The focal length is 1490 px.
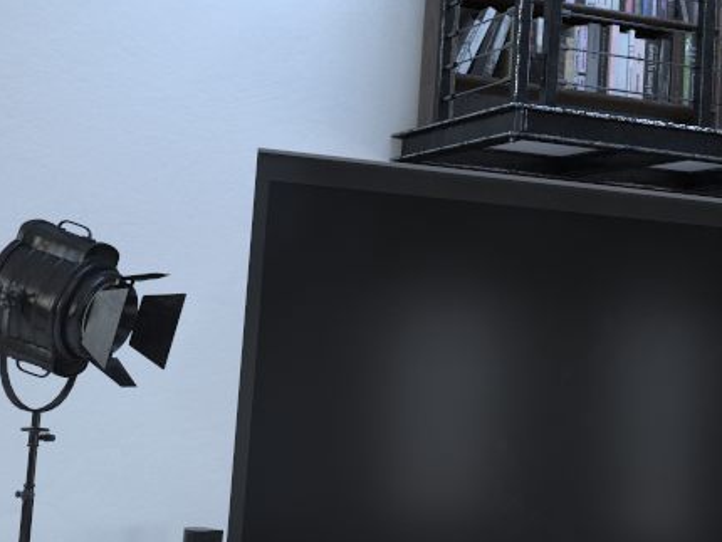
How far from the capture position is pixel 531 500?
536 centimetres

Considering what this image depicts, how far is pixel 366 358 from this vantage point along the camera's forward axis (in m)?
5.16

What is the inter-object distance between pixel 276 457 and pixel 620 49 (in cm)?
182

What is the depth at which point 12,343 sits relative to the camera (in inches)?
159

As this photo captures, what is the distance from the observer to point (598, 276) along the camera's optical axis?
547cm

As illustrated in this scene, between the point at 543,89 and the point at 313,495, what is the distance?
5.47ft

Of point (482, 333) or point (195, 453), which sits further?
point (482, 333)

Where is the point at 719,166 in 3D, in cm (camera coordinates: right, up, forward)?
(127, 37, 519)

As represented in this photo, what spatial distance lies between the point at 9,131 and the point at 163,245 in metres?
0.59

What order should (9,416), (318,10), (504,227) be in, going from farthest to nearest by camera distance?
(504,227) > (318,10) > (9,416)

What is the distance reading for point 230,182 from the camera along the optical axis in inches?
192

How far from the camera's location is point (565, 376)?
17.8ft

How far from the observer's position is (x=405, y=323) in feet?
17.1

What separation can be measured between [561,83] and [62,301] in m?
1.52

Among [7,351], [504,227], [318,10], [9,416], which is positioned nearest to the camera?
[7,351]

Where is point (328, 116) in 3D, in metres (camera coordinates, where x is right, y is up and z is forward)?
(-0.11, 0.52, 4.99)

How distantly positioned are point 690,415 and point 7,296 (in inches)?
109

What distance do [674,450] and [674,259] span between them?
0.72m

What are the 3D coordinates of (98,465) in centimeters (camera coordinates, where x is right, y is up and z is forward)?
(-80, -60, 473)

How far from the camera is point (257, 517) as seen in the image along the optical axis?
5018mm

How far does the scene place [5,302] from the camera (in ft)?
12.8

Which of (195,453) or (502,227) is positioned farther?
(502,227)

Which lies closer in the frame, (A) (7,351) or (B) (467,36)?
(A) (7,351)
